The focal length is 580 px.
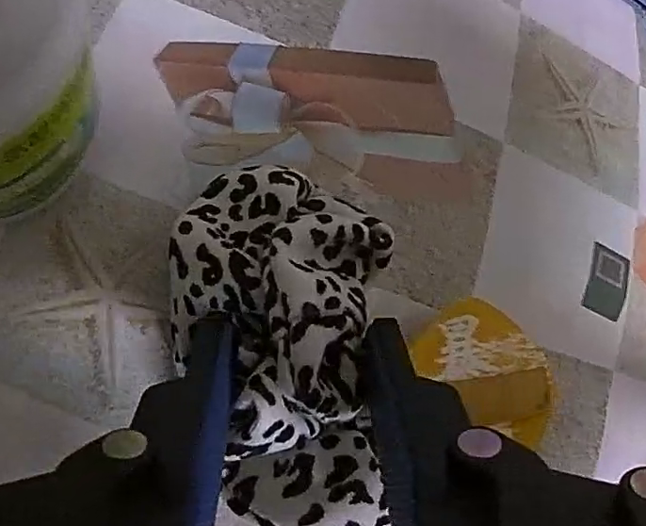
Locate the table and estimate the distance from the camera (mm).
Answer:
(485,31), 196 mm

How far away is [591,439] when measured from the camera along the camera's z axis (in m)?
0.178

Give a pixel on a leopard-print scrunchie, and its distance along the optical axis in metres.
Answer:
[287, 286], 0.117 metres

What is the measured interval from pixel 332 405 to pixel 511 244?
98 mm

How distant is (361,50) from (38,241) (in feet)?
0.380

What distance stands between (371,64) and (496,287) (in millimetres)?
82

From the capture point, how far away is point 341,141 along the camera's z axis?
17.0cm

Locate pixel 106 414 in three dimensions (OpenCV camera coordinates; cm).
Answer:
(-5.4, 4.0, 13.7)

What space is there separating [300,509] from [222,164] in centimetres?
9.4

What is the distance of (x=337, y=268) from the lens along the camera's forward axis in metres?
0.129

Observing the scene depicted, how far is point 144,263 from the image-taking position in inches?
5.79

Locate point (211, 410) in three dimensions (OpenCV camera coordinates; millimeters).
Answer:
(-18, 25, 92)

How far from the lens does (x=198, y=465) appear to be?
7.8 centimetres

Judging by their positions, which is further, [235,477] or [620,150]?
[620,150]

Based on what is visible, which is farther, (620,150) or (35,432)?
(620,150)

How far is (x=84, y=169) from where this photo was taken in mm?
146

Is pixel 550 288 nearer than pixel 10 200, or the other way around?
pixel 10 200

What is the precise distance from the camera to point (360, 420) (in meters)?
0.114

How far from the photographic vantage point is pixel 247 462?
0.382 ft
